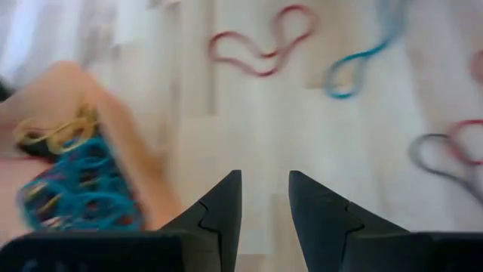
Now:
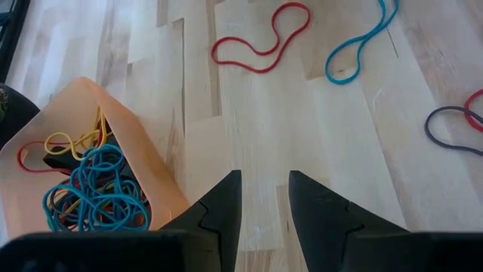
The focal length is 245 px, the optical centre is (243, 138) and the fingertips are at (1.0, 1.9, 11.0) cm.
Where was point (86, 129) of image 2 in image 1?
[67, 116]
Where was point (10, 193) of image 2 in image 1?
out of view
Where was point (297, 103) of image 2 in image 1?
[295, 111]
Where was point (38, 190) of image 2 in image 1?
[10, 179]
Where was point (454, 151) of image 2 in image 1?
[437, 176]
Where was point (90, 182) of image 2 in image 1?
[74, 177]
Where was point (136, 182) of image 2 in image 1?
[124, 180]
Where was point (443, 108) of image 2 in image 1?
[431, 134]
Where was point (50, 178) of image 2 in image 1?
[27, 167]
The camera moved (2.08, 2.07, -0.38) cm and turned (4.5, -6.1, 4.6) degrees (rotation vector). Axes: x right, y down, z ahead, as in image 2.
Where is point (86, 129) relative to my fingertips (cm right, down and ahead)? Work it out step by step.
In image 1: (67, 116)
Lens distortion: small
Corrected for the turn = (67, 116) rotated by (-4.5, 6.1, -4.6) degrees = (104, 148)
Parallax in y = 148 - 129 = 19 px
Pixels from centre = 148 - 138 = 10 px
Depth = (focal length · move down - pixels from centre · move ahead) / parallax = (245 · 2.07 - 10 · (-0.38)) / 19 = (507.15 - (-3.8)) / 19 = 510.95 / 19 = 26.9 cm
Right of the camera ≈ -17.4 cm
Down from the camera ≈ -1.0 cm
From the fingertips = (right, down, depth) - fingertips = (-17.4, -1.0, 26.9) - (1.0, 1.9, 11.0) = (-18.4, -2.9, 15.9) cm
Between the fingers? no
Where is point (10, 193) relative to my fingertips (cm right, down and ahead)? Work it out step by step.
In image 1: out of view, so can't triangulate
Depth ≈ 23.5 cm
Right of the camera ≈ -22.6 cm
Down from the camera ≈ 5.3 cm
From the fingertips = (right, down, depth) - fingertips = (-22.6, 5.3, 23.5) - (1.0, 1.9, 11.0) = (-23.6, 3.4, 12.5) cm
Between the fingers? no
